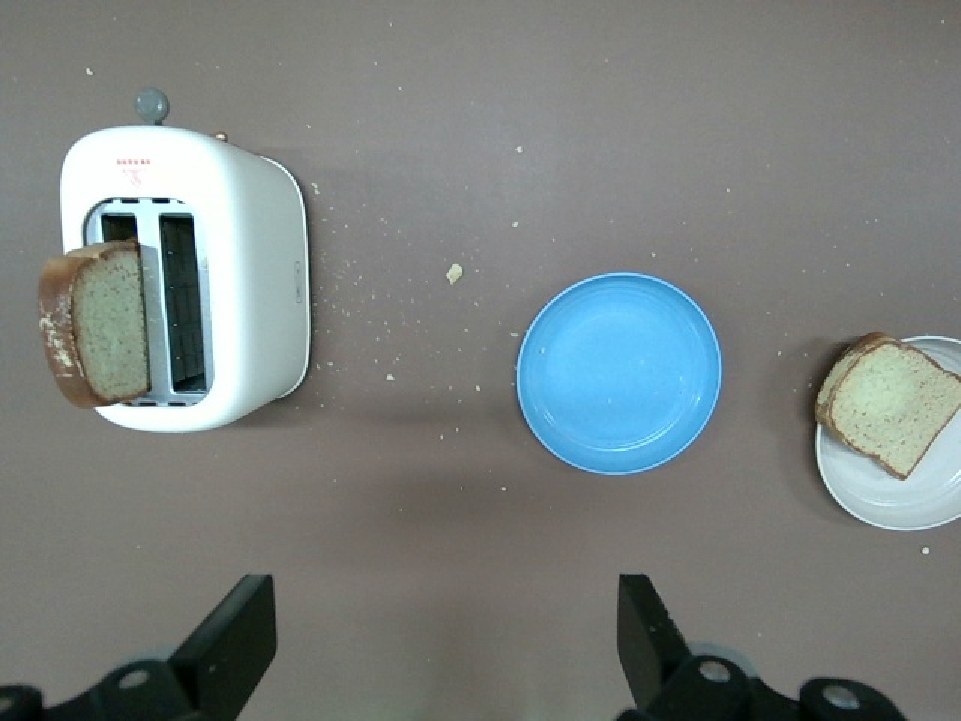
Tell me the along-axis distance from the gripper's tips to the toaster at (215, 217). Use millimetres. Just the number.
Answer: 255
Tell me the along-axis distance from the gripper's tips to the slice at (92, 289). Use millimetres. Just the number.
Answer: 208
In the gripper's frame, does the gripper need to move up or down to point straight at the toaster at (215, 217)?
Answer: up
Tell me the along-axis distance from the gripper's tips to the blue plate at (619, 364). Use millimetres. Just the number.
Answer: 418
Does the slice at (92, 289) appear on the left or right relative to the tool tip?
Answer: left
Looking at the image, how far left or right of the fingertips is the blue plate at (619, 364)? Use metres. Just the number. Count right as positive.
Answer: +0.143
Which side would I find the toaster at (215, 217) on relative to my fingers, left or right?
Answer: left
